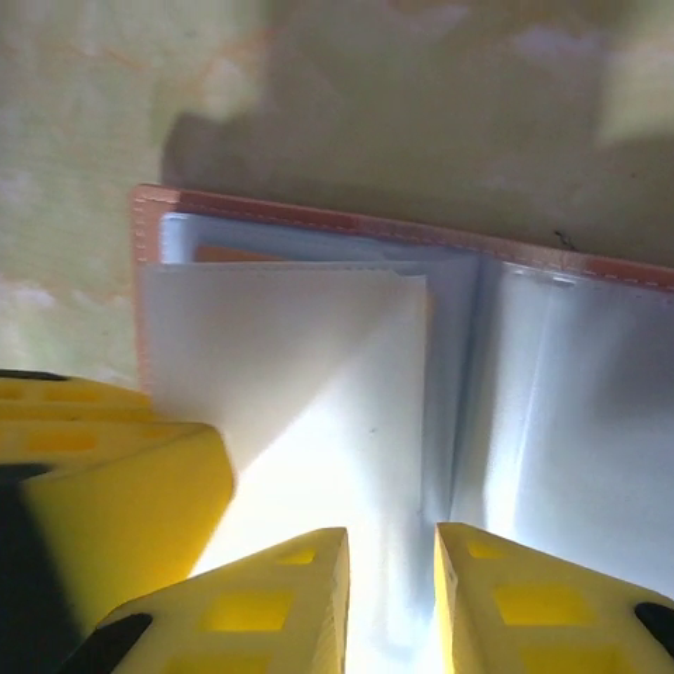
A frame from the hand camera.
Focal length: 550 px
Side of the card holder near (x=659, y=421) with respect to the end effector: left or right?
right
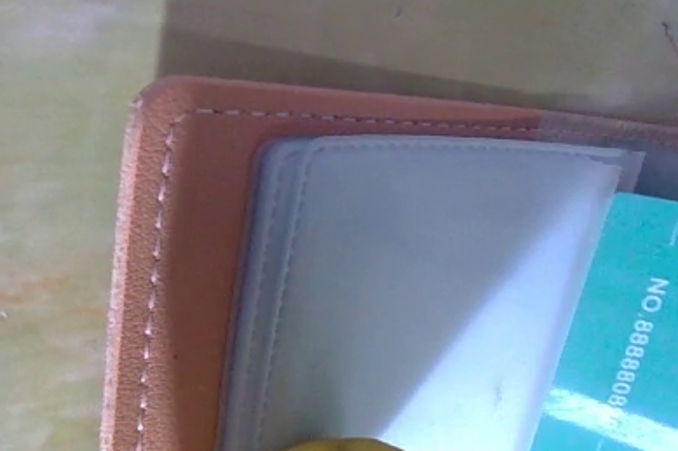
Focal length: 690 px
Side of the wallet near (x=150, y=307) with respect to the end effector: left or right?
left
